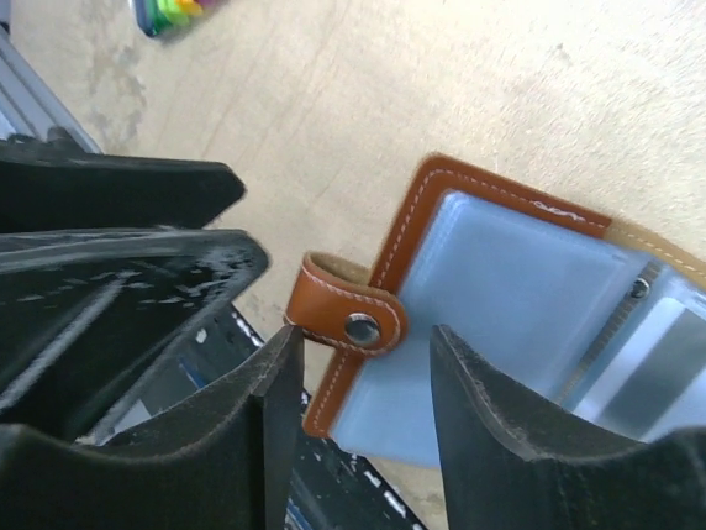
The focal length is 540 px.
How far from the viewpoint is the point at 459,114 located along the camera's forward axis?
190 millimetres

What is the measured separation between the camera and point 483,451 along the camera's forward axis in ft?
0.240

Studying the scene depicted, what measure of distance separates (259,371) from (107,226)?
0.099m

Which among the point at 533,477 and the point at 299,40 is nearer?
the point at 533,477

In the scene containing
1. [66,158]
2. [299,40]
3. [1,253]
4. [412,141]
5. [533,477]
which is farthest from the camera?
[299,40]

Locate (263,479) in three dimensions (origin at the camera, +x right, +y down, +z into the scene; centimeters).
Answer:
(-1.4, 3.5, 8.6)

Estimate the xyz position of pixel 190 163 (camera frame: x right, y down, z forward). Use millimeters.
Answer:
(-54, -34, 182)

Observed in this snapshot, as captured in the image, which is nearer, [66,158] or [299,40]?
[66,158]

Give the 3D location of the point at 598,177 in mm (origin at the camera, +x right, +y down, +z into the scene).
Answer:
(74, -26, 160)

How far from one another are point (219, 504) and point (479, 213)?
10.1 cm

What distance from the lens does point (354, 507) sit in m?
0.249

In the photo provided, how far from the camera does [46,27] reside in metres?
0.435

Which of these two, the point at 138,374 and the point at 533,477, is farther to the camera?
the point at 138,374

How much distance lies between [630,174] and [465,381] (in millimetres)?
94

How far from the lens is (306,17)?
0.774 ft

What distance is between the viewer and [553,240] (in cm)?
14.4

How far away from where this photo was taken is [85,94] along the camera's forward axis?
39.9 cm

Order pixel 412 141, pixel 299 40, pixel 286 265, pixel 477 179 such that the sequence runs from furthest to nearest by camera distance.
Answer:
pixel 286 265, pixel 299 40, pixel 412 141, pixel 477 179

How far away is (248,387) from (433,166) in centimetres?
7.7

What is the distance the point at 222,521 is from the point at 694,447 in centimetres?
5.3

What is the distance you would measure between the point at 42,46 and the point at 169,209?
0.363m

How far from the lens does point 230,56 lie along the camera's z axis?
27.5cm

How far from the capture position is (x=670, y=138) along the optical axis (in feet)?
0.476
